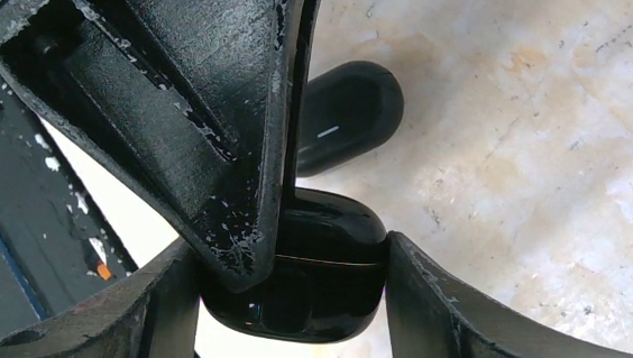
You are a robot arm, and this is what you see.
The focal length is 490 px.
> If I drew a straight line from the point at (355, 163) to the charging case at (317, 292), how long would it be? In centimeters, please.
10.4 centimetres
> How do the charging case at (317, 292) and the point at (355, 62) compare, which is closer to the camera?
The charging case at (317, 292)
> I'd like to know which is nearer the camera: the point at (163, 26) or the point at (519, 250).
The point at (163, 26)
